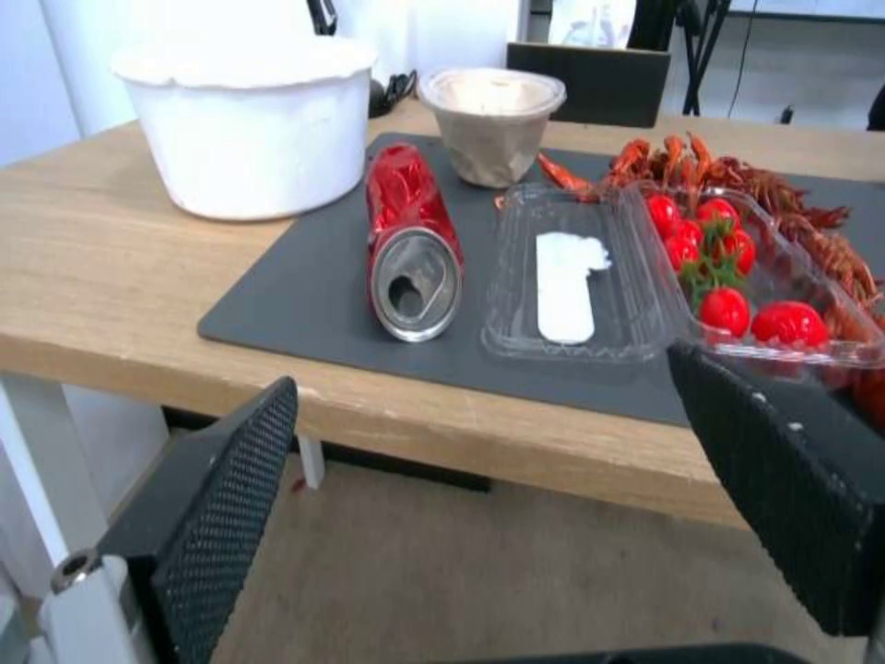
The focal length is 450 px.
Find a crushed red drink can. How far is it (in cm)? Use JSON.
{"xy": [416, 259], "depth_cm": 26.0}
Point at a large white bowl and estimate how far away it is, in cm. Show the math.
Pixel: (256, 132)
Edge pixels: (147, 138), (366, 122)
Span in the image = sqrt((366 - 147)^2 + (138 - 122)^2) = 220 px
True span: about 18.4 cm
Distance from the camera = focal length * true span / span in the image = 450 * 18.4 / 220 = 37.6 cm
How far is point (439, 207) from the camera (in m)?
0.291
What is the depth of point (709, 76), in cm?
229.9
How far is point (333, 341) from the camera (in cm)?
27.6
